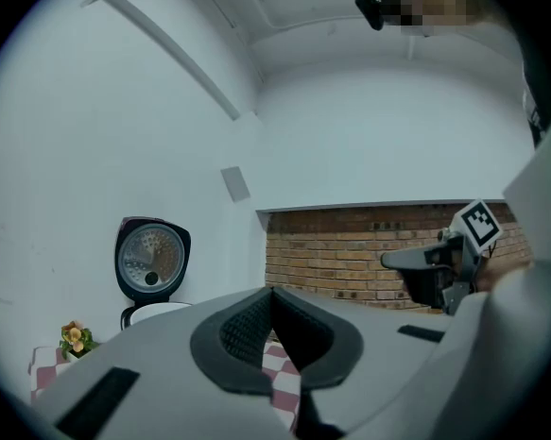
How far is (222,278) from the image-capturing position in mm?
810

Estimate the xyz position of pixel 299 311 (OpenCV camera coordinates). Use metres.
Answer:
(0.014, 0.051, 0.071)

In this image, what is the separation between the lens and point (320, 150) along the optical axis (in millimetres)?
834

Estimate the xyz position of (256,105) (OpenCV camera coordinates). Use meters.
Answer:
(-0.175, -1.117, 1.156)

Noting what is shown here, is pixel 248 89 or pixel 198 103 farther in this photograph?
pixel 248 89

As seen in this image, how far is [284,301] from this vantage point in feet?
0.276

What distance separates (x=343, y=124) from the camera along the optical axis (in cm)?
81.3

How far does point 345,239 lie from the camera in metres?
0.817

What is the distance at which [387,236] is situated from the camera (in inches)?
28.49

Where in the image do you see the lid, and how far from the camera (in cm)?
[151, 258], 36.1 cm

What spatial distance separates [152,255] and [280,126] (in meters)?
1.147

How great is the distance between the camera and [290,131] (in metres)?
0.949

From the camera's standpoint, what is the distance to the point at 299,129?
0.927 meters

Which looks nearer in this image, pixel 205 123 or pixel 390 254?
pixel 390 254

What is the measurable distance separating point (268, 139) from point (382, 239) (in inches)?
40.77

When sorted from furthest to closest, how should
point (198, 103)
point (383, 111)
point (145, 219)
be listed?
point (383, 111) → point (198, 103) → point (145, 219)

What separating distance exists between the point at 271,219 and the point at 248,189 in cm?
29.2

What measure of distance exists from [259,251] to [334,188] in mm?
611
